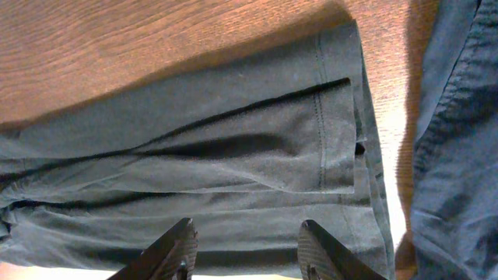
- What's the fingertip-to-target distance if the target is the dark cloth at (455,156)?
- 14 cm
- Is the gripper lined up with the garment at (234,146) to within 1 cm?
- no
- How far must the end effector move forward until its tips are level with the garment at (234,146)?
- 12 cm
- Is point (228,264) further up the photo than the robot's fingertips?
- no
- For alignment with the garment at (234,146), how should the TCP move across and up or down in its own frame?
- 1 cm left, 2 cm down
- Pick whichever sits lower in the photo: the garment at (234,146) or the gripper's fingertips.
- the gripper's fingertips
